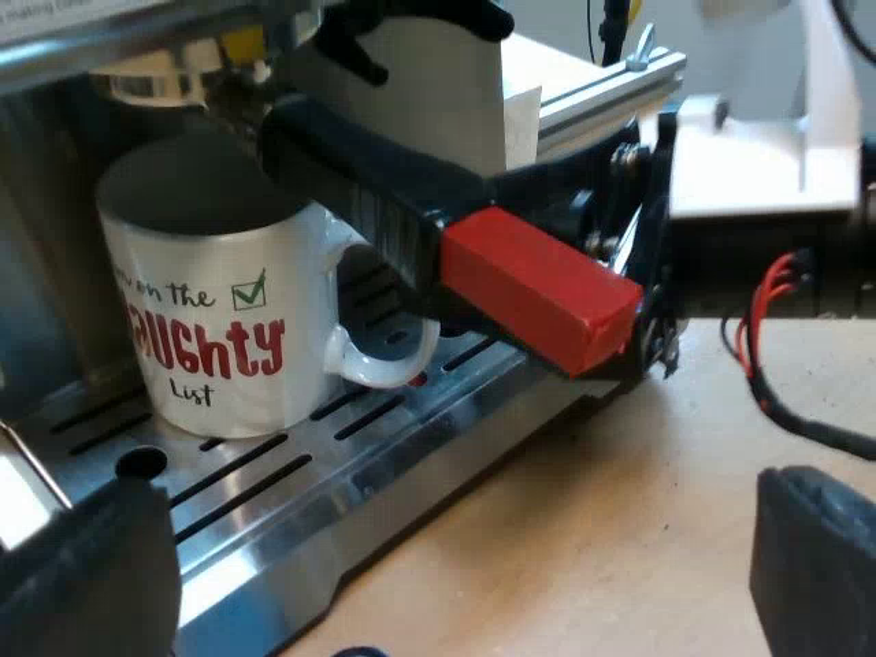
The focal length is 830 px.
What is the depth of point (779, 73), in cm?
136.9
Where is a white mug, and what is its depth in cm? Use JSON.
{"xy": [223, 263], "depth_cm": 27.7}
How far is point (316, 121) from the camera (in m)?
0.227
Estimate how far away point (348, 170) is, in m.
0.213
